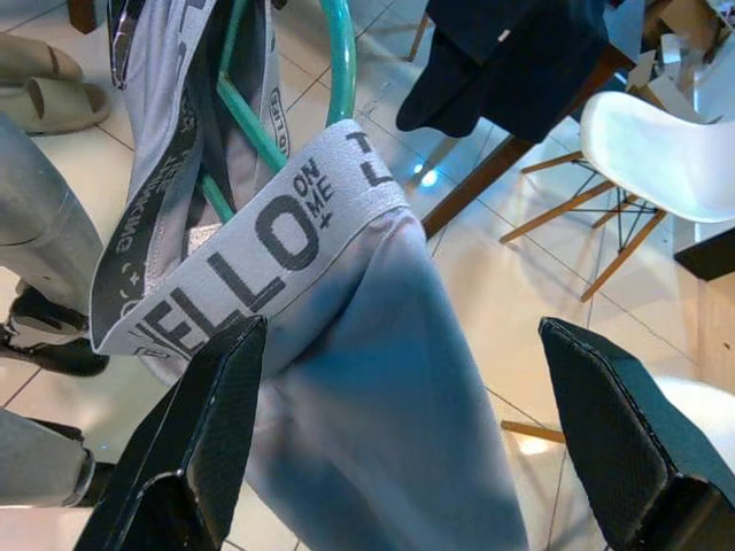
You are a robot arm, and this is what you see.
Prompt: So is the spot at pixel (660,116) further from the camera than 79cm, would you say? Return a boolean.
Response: true

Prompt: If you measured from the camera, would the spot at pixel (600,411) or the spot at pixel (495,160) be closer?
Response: the spot at pixel (600,411)

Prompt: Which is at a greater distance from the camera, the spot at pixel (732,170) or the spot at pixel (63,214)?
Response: the spot at pixel (732,170)

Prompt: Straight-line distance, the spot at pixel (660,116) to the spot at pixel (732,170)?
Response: ~20.6cm

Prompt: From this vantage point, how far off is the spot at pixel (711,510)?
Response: ~6.8cm

